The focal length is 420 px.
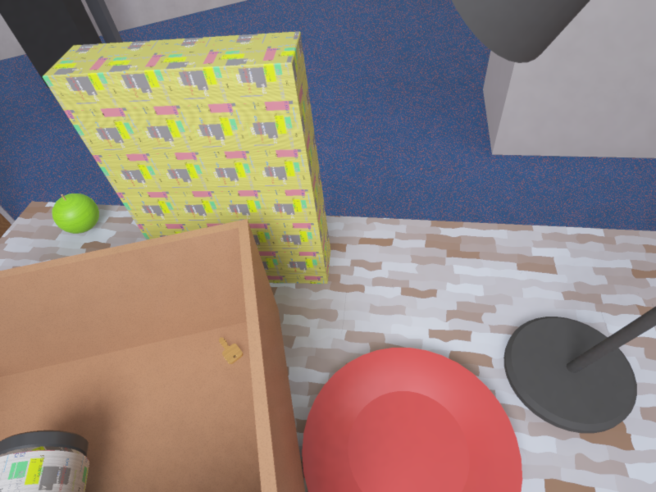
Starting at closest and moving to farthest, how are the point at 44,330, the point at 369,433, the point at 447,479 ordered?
the point at 447,479, the point at 369,433, the point at 44,330

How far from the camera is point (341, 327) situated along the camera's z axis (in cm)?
52.5

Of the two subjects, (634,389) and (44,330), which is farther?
(44,330)

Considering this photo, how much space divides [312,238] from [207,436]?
0.244m

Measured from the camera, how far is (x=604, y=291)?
524 mm

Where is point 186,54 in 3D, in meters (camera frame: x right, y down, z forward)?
(-0.122, -0.165, 0.365)

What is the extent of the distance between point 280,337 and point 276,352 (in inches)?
2.98

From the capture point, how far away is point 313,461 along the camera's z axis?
41.6 centimetres

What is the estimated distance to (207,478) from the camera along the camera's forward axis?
1.398 ft

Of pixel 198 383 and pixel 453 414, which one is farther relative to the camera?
pixel 198 383

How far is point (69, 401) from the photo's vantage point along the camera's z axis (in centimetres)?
49.3

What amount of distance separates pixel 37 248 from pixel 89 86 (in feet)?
1.355

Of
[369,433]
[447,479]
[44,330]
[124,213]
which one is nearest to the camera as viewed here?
[447,479]

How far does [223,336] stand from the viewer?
52.9cm

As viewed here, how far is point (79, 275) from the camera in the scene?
41.9 cm

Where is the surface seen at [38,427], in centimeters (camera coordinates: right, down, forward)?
(-32.4, 20.4, 47.6)

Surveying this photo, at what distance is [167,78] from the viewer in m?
0.356

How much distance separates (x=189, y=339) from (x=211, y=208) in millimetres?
174

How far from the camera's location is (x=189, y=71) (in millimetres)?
350

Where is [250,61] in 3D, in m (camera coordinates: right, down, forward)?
(-0.063, -0.151, 0.346)

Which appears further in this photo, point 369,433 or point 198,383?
point 198,383

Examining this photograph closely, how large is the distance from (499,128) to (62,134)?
7.630ft

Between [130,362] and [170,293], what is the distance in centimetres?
12.3
